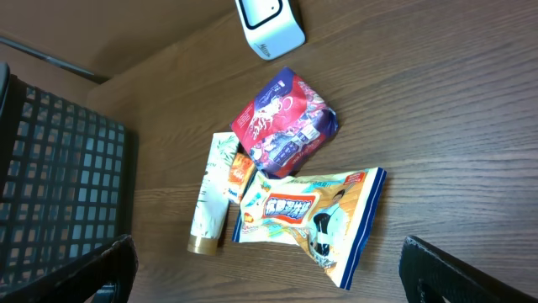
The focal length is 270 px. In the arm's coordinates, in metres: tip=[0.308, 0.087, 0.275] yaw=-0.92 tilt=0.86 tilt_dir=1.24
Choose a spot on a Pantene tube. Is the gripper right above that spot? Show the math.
Pantene tube: pixel (212, 205)
Going straight down, the gripper lands at: (396, 231)
Offset right in the image ≈ -0.272 m
Offset up in the image ≈ 0.035 m
Image right, in the arm's axes = (cos(yaw), sin(yaw)) = (cos(-0.92), sin(-0.92)) = (0.606, -0.796)
Image up, in the arm's axes = (-sin(yaw), cos(yaw)) = (0.796, 0.606)
Move = offset right × image right + offset up × image up = -0.272 × (0.606, -0.796) + 0.035 × (0.796, 0.606) = (-0.137, 0.238) m
Goal = tip + move = (0.308, 0.087) + (-0.137, 0.238) = (0.171, 0.325) m
Distance to move = √((-0.137)² + 0.238²) = 0.275 m
Lined up (within 0.02 m)? 0.275 ≥ 0.02, so no
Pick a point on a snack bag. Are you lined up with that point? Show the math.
Snack bag: pixel (307, 211)
Going straight down, the gripper lands at: (396, 231)
Offset right in the image ≈ -0.090 m
Offset up in the image ≈ 0.022 m
Image right, in the arm's axes = (cos(yaw), sin(yaw)) = (cos(-0.92), sin(-0.92)) = (0.606, -0.796)
Image up, in the arm's axes = (-sin(yaw), cos(yaw)) = (0.796, 0.606)
Move = offset right × image right + offset up × image up = -0.090 × (0.606, -0.796) + 0.022 × (0.796, 0.606) = (-0.037, 0.085) m
Goal = tip + move = (0.308, 0.087) + (-0.037, 0.085) = (0.271, 0.172) m
Distance to move = √((-0.037)² + 0.085²) = 0.093 m
Lined up (within 0.02 m)? 0.093 ≥ 0.02, so no
